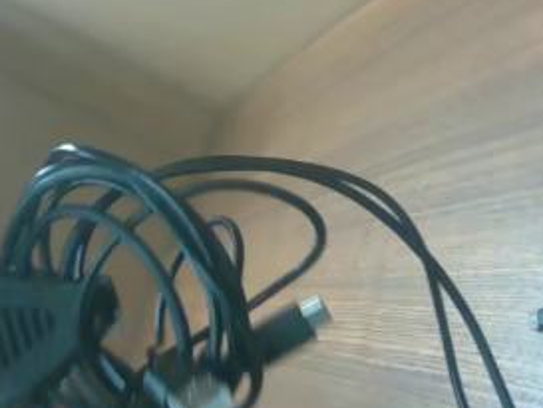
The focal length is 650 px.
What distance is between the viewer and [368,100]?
0.61 metres

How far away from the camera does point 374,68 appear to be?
2.041 feet

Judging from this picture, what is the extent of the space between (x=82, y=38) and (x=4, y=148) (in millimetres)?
213

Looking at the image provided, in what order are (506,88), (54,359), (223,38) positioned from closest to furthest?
(54,359) < (506,88) < (223,38)

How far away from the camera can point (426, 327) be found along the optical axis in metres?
0.40

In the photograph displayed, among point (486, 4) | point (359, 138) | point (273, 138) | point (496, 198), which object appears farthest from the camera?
point (273, 138)

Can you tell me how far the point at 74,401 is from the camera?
0.21 m

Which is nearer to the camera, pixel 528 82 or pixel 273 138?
pixel 528 82

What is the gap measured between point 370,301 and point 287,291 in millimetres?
145

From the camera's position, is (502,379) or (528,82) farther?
(528,82)

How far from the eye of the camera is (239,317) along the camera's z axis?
0.18 metres

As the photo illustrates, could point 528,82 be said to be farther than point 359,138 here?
No

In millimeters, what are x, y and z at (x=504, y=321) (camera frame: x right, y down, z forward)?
(126, 63, 347)

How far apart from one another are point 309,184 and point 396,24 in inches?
7.11

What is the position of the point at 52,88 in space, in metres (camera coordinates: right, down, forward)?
(-0.355, -0.189, 1.053)

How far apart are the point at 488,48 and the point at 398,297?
0.19 m

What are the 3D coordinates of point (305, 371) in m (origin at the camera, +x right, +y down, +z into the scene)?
(0.028, 0.130, 0.516)

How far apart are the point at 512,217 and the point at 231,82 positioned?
0.72 meters

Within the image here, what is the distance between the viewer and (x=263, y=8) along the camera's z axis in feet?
2.64

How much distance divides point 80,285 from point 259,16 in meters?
0.68

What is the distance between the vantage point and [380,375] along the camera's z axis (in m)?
0.43

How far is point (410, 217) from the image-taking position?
1.532 ft

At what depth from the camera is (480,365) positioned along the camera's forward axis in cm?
35.1
